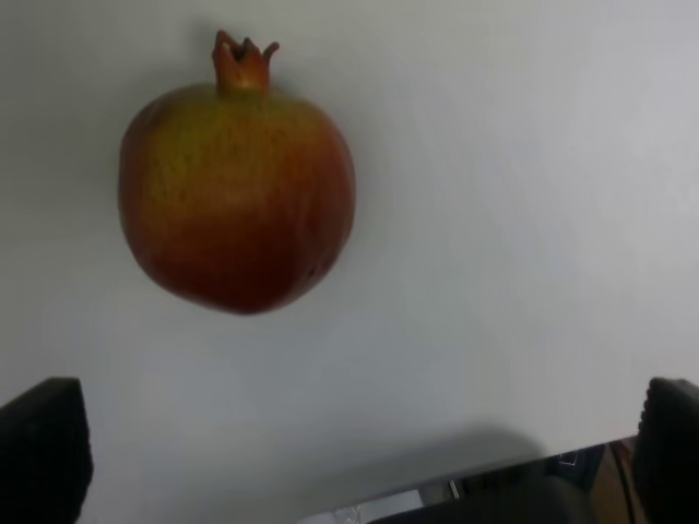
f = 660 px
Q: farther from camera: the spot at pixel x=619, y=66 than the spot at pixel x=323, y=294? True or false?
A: false
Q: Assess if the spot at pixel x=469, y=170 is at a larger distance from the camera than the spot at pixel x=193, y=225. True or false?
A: true
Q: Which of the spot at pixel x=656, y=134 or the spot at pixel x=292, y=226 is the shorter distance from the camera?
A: the spot at pixel x=292, y=226
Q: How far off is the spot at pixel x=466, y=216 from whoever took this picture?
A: approx. 25.2 cm
